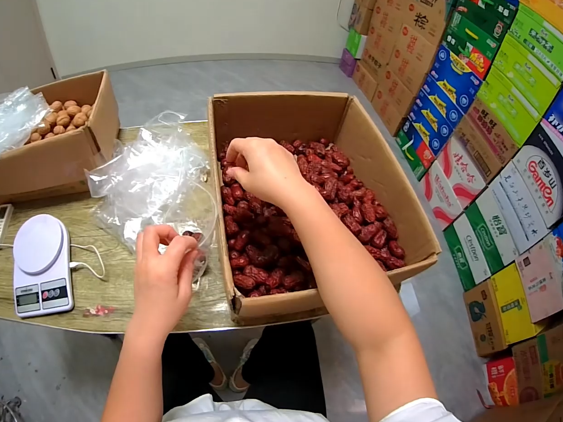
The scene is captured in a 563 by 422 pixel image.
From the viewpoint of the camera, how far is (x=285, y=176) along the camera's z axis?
0.33m

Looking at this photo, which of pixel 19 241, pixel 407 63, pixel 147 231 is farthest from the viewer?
pixel 407 63

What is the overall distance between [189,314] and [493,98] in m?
1.61

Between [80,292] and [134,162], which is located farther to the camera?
[134,162]

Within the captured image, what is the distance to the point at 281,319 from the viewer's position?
0.47 metres

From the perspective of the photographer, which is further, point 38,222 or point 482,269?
point 482,269

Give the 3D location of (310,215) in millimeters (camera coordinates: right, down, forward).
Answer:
(34, 5, 321)

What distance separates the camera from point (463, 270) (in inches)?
51.94

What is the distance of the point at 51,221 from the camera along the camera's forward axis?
437 mm

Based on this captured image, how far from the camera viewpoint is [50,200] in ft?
1.65

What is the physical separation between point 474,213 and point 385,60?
4.456ft

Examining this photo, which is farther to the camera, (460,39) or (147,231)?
(460,39)

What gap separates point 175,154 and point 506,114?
1454mm

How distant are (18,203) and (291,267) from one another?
68.0cm

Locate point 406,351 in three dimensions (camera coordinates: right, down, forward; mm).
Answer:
(145, 158, 266)

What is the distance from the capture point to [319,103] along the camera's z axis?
61.9cm

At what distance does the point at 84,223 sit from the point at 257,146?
441 millimetres

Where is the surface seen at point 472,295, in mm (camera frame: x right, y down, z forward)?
(1060, 461, 1218)

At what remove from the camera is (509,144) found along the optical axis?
3.240 feet

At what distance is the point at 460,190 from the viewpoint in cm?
137.9

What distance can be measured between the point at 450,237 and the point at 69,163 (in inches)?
71.56

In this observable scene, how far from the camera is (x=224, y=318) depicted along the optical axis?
456 millimetres

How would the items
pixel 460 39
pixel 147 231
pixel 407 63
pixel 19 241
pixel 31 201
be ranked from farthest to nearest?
pixel 407 63, pixel 460 39, pixel 31 201, pixel 19 241, pixel 147 231
